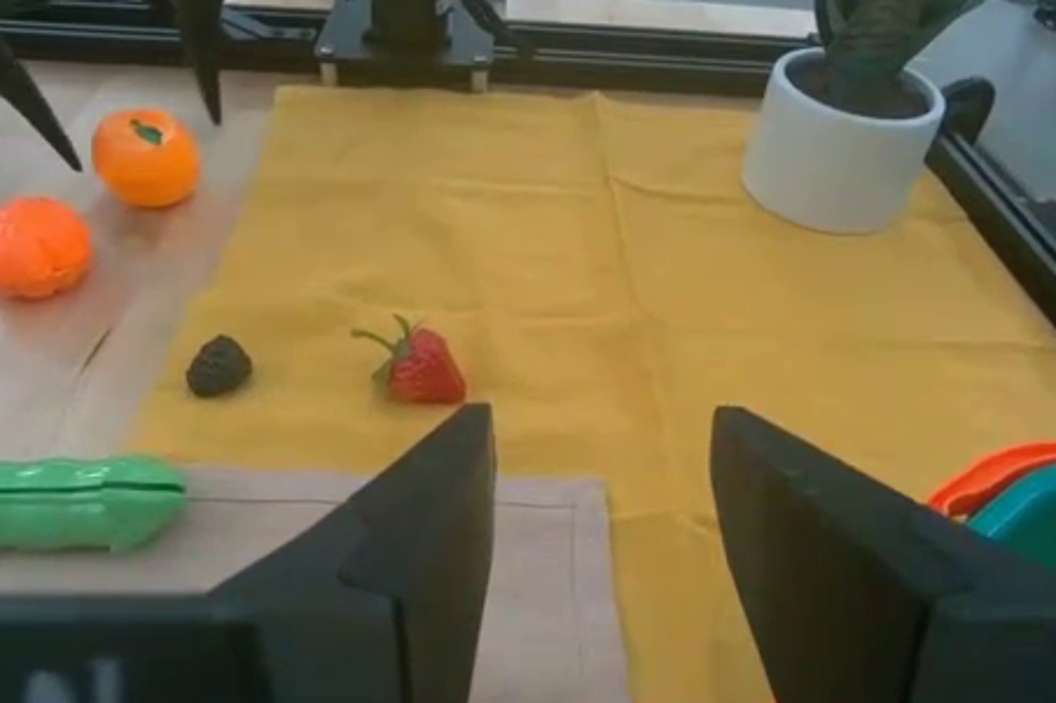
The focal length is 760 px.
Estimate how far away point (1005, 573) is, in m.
0.062
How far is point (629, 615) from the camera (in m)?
0.267
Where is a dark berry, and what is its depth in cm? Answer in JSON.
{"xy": [220, 367], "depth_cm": 32.3}
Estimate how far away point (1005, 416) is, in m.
0.352
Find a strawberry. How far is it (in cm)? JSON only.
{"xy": [424, 367], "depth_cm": 32.1}
